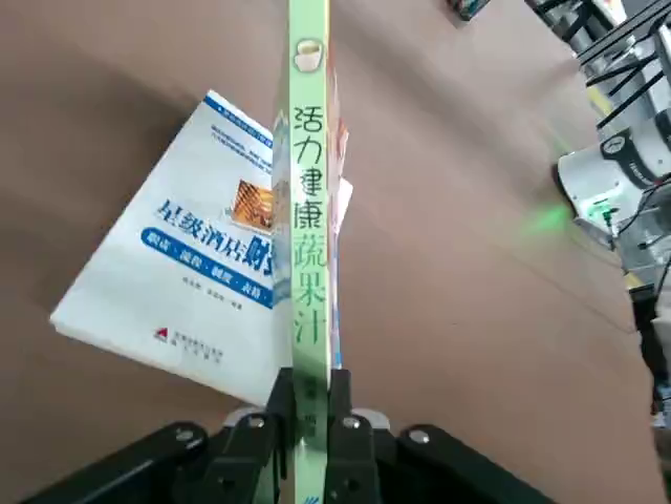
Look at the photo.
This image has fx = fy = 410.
Question: Give the depth of the surface at (544, 297) relative to the camera. Give it in inches. Number only.
Answer: 26.5

Question: Estimate how far from the lens the surface at (524, 20) is. Give it in inches. Number only.
Answer: 44.0

Question: Please compare the surface at (523, 165) and the surface at (108, 213) and say which is nearer to the camera.
Answer: surface at (108, 213)

Question: Need the closer of the surface at (364, 65) and the surface at (29, 43) to the camera.
Answer: surface at (29, 43)

Question: I'd like the distance from the camera to the surface at (452, 201). Give it in inches. Number only.
Answer: 24.2

Question: Find the distance between the surface at (29, 43) and the surface at (364, 65). Give it in inches. Number only.
Answer: 16.4

